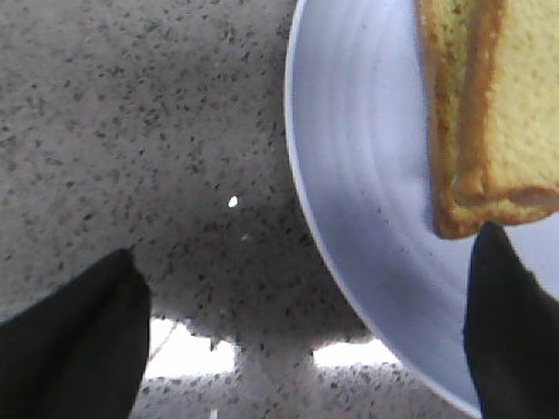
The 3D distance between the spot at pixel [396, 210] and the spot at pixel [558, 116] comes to 0.074 metres.
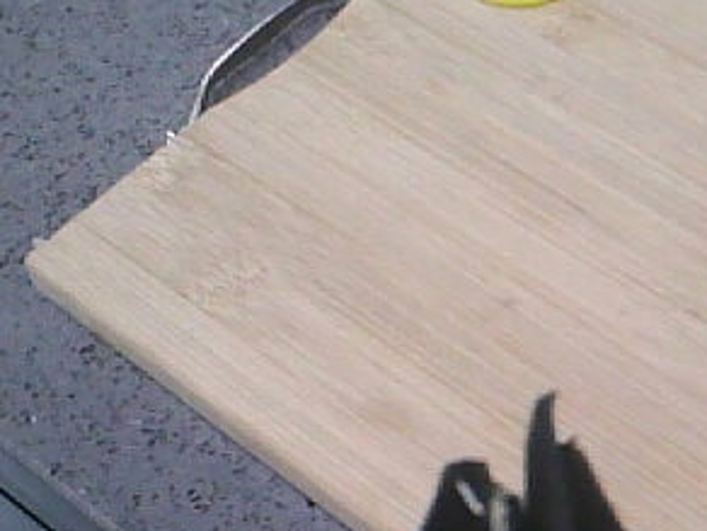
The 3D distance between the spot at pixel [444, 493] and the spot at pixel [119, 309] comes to 0.272 metres.
